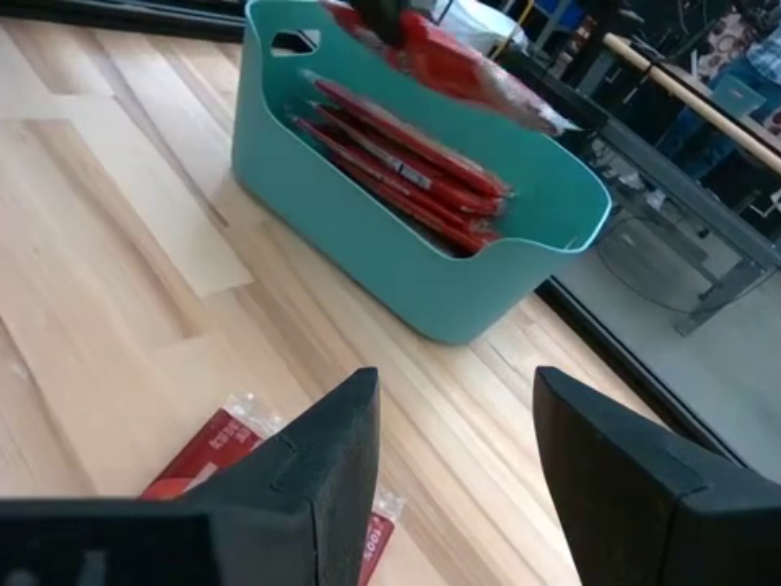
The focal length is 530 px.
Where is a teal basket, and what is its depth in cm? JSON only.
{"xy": [451, 293], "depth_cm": 34.6}
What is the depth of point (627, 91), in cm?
247.5
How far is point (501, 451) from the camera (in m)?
0.35
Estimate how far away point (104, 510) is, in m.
0.04
